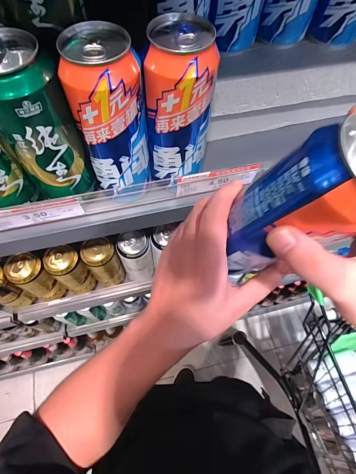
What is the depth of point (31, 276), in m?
0.526
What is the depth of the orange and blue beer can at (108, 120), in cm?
26.6
